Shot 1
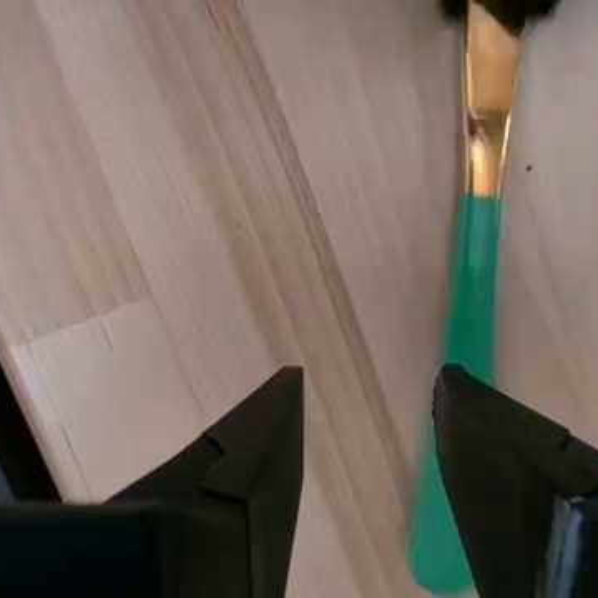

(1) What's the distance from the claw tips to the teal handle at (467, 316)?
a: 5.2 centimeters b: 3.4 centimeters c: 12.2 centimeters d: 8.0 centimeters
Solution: b
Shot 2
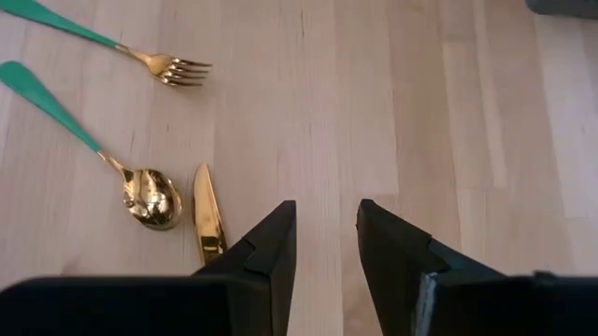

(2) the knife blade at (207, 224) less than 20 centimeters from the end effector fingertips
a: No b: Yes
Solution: b
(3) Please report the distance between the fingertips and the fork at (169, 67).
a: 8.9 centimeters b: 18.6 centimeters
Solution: b
